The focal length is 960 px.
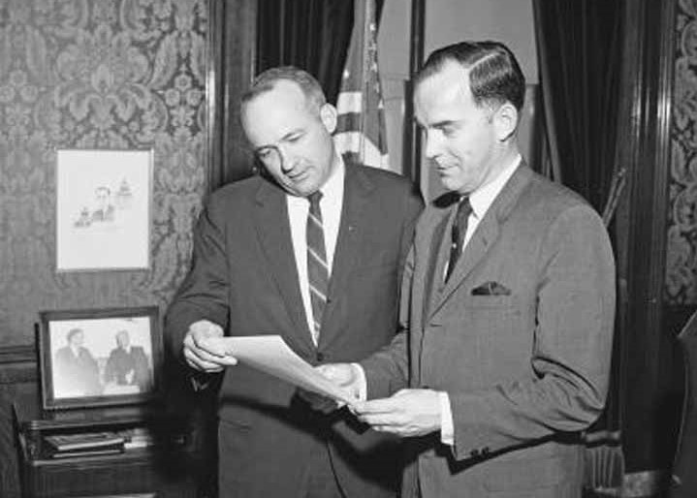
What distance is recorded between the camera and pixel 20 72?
3.63 metres

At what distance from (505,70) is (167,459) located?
2.16 meters

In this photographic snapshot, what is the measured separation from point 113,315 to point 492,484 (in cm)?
213

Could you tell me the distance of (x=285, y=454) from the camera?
103 inches

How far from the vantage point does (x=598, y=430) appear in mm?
4723

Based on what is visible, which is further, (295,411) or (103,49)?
(103,49)

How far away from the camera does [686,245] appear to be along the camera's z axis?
16.2 ft

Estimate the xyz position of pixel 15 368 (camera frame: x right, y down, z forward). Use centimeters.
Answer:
(-130, 47, 374)

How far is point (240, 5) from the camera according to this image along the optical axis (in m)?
3.90

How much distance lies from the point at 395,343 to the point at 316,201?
0.51m

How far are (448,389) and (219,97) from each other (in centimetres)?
224

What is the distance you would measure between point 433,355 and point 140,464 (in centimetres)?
181

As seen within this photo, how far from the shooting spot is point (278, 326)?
2.61 metres

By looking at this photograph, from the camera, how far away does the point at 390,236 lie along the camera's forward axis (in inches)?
106

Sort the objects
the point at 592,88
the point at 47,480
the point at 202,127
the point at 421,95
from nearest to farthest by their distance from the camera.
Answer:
the point at 421,95 < the point at 47,480 < the point at 202,127 < the point at 592,88

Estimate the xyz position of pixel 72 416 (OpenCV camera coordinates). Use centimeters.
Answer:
(-100, 61, 347)

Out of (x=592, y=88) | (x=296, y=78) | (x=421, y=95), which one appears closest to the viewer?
(x=421, y=95)

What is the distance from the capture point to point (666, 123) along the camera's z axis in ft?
15.7

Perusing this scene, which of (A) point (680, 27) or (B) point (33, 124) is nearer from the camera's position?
(B) point (33, 124)

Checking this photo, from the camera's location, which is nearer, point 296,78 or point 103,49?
point 296,78

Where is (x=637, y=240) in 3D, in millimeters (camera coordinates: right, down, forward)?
(1455, -42, 4824)

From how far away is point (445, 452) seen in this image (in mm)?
2055

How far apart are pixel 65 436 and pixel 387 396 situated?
1.68m
